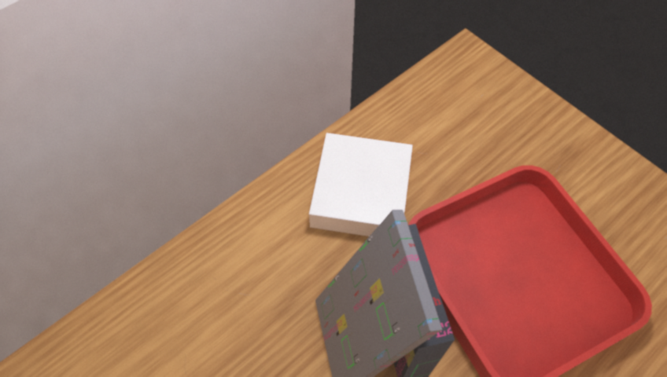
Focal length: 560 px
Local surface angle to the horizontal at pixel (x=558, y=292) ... 0°
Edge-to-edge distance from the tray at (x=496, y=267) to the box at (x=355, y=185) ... 0.6cm
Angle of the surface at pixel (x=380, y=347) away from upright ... 21°
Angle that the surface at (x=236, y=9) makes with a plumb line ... 0°
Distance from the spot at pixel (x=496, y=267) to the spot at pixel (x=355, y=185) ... 19.5cm
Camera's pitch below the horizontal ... 60°
